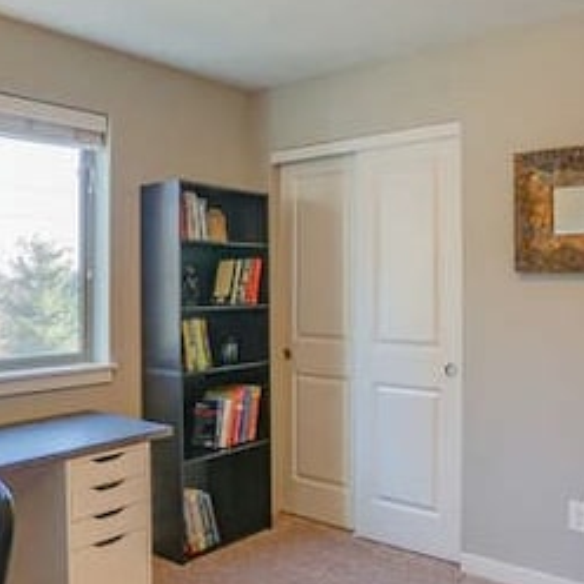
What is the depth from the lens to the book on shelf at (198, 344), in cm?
334.6
